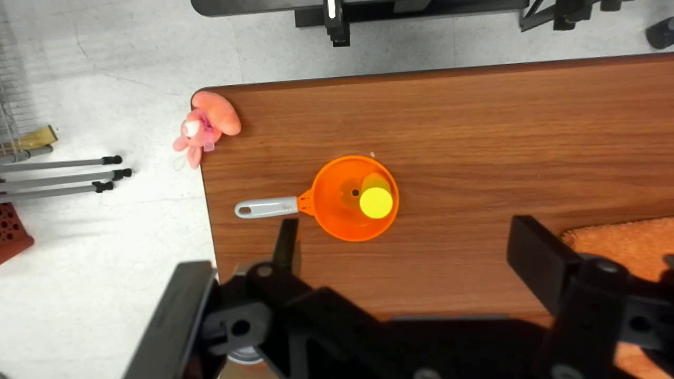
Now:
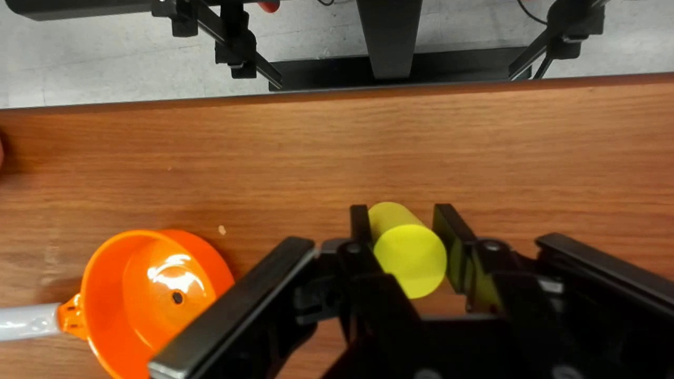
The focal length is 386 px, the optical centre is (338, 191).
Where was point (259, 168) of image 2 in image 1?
[394, 118]
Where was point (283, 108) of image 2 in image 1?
[409, 83]
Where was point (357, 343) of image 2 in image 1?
on the gripper
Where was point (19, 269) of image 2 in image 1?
[244, 184]
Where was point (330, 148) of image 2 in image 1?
[436, 105]
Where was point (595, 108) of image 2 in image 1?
[582, 78]
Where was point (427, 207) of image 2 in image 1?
[489, 135]
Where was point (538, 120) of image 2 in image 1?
[551, 85]
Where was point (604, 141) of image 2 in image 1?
[585, 95]
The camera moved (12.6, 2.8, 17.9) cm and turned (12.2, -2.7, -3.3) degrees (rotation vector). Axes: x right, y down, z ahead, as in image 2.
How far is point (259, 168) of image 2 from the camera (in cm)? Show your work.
Match in image 1: (394, 118)
Lens distortion: small
With the camera's turn undone = (394, 118) rotated by (-12.2, 2.7, 3.3) degrees = (413, 205)
Shift in x = 413 - 259 = 154 px
Pixels from centre = 413 - 338 = 75 px
Depth = (focal length × move right - pixels from centre × move ahead) / shift = (386 × 12.6 - 75 × 17.9) / 154 = (4863.6 - 1342.5) / 154 = 3521.1 / 154 = 22.9 cm
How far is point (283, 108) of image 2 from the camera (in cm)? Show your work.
Match in image 1: (409, 83)
Lens distortion: small
With the camera's turn undone = (409, 83) rotated by (-12.2, 2.7, 3.3) degrees = (429, 172)
Shift in x = 429 - 283 = 146 px
Pixels from centre = 429 - 338 = 91 px
Depth = (focal length × move right - pixels from centre × move ahead) / shift = (386 × 12.6 - 91 × 17.9) / 146 = (4863.6 - 1628.9) / 146 = 3234.7 / 146 = 22.2 cm
